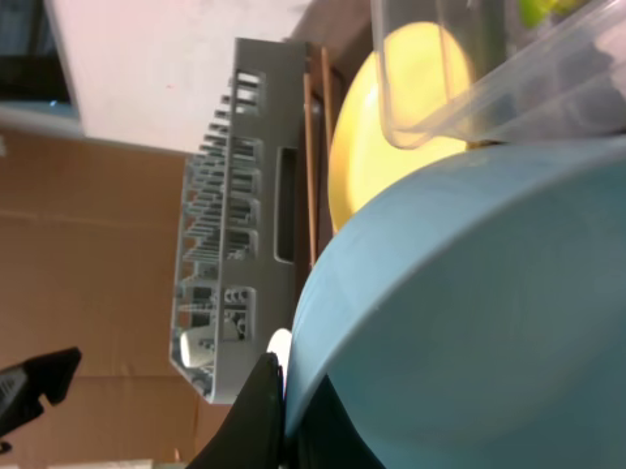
Camera distance of pixel column 507, row 357, in m? Number only.
0.134

What is the range offset of pixel column 88, row 434 behind pixel column 346, row 312, in m? Number only.
0.897

What distance separates pixel column 140, row 261 from the camera, in m? Number only.
1.075

Pixel column 46, row 202 is it farther from camera than pixel column 284, row 229? True or false?
true

Estimate the camera's range to pixel column 89, row 422. I need it in m. Number only.
0.977

I'm wondering how far pixel column 507, row 357 is from pixel column 88, row 434. I need it in m. Number only.
1.121

Tell me how far it is between pixel column 89, row 422 and pixel column 346, row 312. I need it in m. Number only.
1.141

